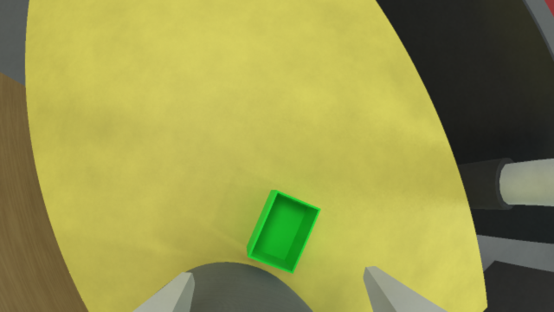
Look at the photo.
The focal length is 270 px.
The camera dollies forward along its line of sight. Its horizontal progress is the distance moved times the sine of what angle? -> 11 degrees.
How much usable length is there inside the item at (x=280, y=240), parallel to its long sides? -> 6.6 cm.
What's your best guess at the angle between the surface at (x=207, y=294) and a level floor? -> 89 degrees.
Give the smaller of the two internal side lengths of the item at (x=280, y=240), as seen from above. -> 4.4 cm.
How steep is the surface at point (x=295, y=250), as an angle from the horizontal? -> 90 degrees.
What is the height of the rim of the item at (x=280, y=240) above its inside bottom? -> 4.3 cm.
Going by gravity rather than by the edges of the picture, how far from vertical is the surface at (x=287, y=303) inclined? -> 2 degrees.
